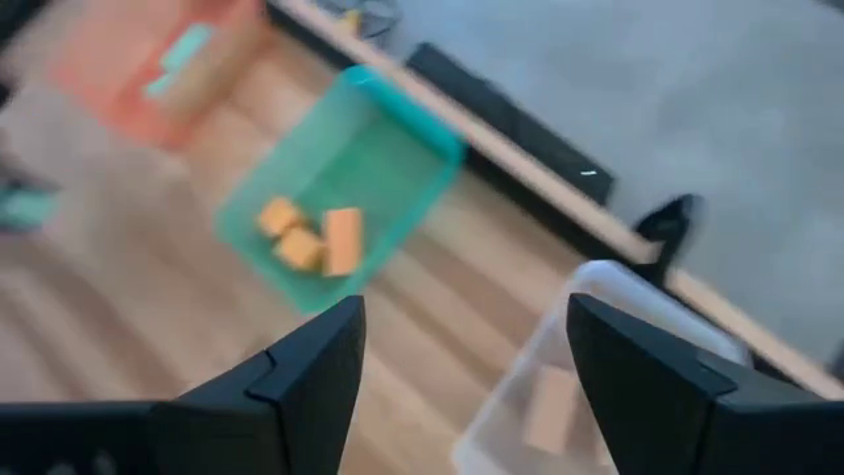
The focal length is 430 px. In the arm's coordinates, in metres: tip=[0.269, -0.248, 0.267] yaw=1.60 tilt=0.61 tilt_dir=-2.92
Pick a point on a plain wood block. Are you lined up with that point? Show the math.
Plain wood block: pixel (551, 408)
Where the gripper would land, going straight down: (484, 335)
Gap right in the picture ≈ 0.051 m
Gap up in the picture ≈ -0.057 m
Picture right, in the arm's axes = (cos(yaw), sin(yaw)) = (cos(1.60), sin(1.60)) = (-0.029, 1.000)
Picture up, in the arm's axes = (-sin(yaw), cos(yaw)) = (-1.000, -0.029)
Move = gap right * picture right + gap up * picture up = 0.051 * (-0.029, 1.000) + (-0.057) * (-1.000, -0.029) = (0.056, 0.053) m
New position = tip + move = (0.269, -0.248) + (0.056, 0.053) = (0.325, -0.195) m
Length of the move = sqrt(0.056^2 + 0.053^2) = 0.077 m
Lined up (within 0.02 m)? 0.077 >= 0.02, so no
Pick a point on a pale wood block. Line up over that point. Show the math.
Pale wood block: pixel (280, 218)
Where the gripper would land, going straight down: (484, 335)
Gap right in the picture ≈ -0.181 m
Gap up in the picture ≈ 0.102 m
Picture right, in the arm's axes = (cos(yaw), sin(yaw)) = (cos(1.60), sin(1.60)) = (-0.029, 1.000)
Picture up, in the arm's axes = (-sin(yaw), cos(yaw)) = (-1.000, -0.029)
Move = gap right * picture right + gap up * picture up = -0.181 * (-0.029, 1.000) + 0.102 * (-1.000, -0.029) = (-0.097, -0.184) m
New position = tip + move = (0.269, -0.248) + (-0.097, -0.184) = (0.172, -0.432) m
Length of the move = sqrt((-0.097)^2 + (-0.184)^2) = 0.208 m
Lined up before moving (within 0.02 m)? 0.208 >= 0.02, so no
